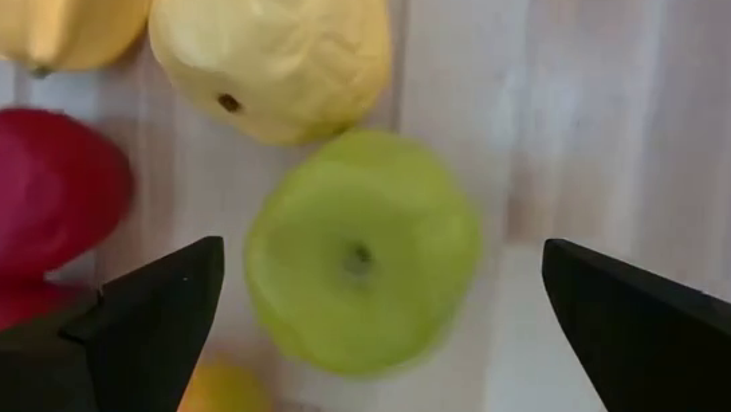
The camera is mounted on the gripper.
Input: Supposing the image were spun a quarter turn four times, would the red fruit at (23, 177) lie to the left or right of the yellow pear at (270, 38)?
Output: Left
Input: Which side of the red fruit at (23, 177) do I put my fingers on to slide it farther from the gripper, left or right, in the camera view?
Output: Right
Input: To drop the yellow-green fruit at (226, 395) out of the shot soonest, which way should the camera pan, left or right?
Output: Right
Input: To push the yellow-green fruit at (226, 395) away from the green apple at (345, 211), which side of the yellow-green fruit at (226, 395) does my hand go on, right or left, from the camera's view?
Output: Right
Input: Counting pixel rows from the top of the image, which of the green apple or the yellow pear has the lower row index?
Output: The yellow pear
Input: After a quarter turn clockwise of the image, which of the yellow pear or the green apple lies closer to the left edge?
Output: The green apple
